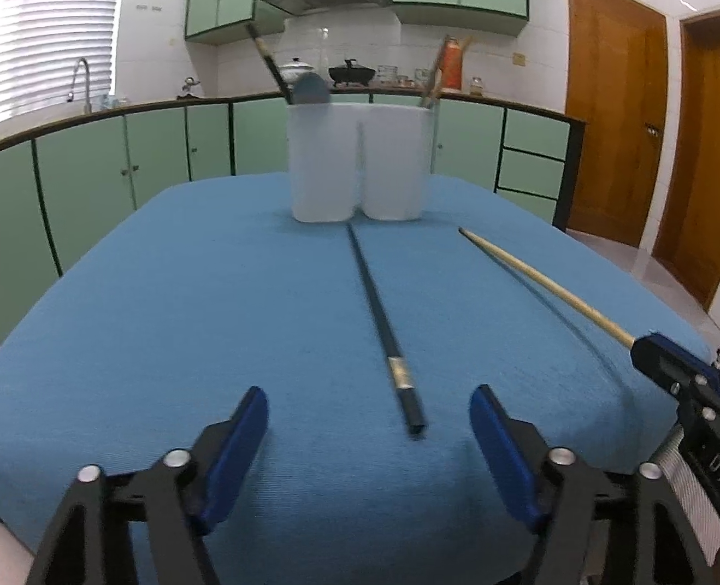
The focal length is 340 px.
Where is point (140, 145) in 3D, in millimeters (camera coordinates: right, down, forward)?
(-1042, -701, 1220)

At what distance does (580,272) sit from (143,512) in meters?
0.339

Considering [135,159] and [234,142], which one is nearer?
[135,159]

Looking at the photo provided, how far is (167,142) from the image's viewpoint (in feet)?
4.589

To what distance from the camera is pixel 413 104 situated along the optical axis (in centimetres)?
156.4

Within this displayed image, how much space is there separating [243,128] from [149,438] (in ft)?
7.163

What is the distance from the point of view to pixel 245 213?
0.363 meters

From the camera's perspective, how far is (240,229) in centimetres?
31.5

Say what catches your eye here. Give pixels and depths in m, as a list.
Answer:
- blue table (178,312): 0.190 m
- wooden chopstick (556,288): 0.210 m
- black chopstick (380,312): 0.192 m

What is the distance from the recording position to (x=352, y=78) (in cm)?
177.0

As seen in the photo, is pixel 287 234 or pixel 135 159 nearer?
pixel 287 234

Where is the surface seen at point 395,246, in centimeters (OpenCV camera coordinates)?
(3.1, -4.0, 28.5)

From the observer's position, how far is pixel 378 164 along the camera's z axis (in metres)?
0.316

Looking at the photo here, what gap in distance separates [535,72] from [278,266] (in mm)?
2358

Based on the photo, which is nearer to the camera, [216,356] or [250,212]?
[216,356]

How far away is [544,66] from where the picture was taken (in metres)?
1.604

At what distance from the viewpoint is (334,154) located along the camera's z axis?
30.4 centimetres

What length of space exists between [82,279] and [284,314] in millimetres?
208
